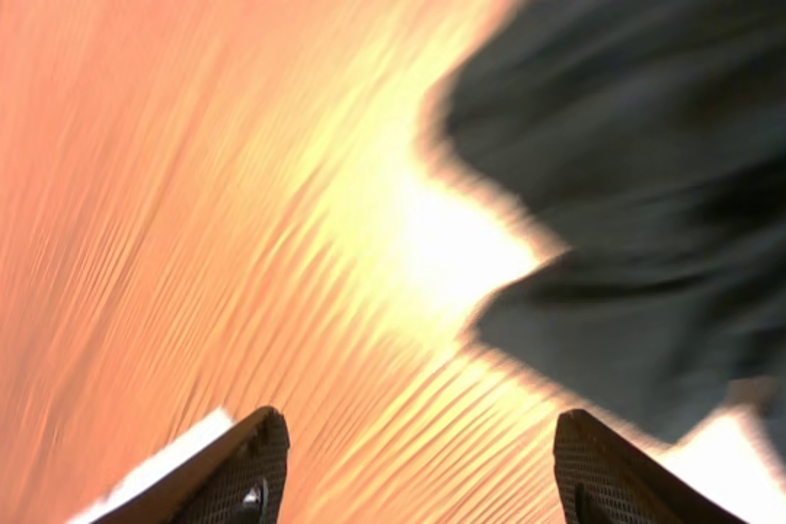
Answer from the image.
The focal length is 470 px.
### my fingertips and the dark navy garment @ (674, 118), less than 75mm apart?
No.

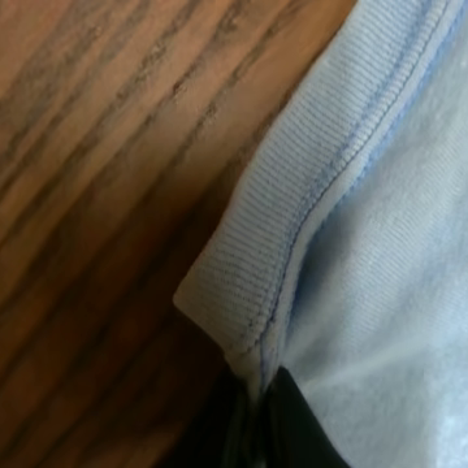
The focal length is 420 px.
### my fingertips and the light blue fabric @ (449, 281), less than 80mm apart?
Yes.

